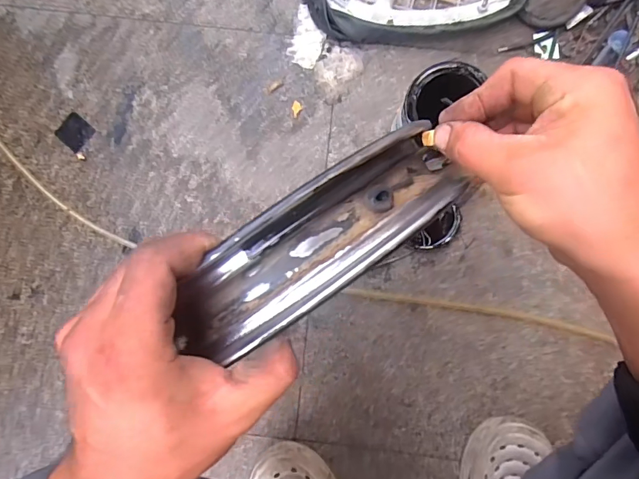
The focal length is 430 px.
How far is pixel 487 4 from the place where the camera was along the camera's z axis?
2.004 feet

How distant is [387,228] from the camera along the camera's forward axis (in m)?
0.23

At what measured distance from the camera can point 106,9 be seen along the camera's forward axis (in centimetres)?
66.0

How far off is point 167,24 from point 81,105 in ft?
0.59

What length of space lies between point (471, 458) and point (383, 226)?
533 millimetres

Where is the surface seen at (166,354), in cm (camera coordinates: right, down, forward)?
(-6.6, 5.0, 18.7)

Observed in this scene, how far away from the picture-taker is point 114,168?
66.2 cm

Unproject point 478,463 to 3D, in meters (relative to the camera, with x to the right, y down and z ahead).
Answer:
(0.219, 0.309, 0.600)

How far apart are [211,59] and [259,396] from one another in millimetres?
585

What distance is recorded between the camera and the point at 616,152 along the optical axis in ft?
0.66

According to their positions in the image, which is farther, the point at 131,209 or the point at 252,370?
the point at 131,209

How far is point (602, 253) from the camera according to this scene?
0.681ft

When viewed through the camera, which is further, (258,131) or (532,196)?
(258,131)

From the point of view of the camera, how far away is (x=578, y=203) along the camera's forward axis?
0.21 meters

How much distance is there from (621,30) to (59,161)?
2.776ft

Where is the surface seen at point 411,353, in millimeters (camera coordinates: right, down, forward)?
(136, 169, 644)

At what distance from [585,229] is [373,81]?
0.49 metres

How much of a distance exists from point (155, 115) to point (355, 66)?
309 mm

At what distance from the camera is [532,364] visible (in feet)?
2.08

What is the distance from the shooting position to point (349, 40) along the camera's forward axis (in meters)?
0.64
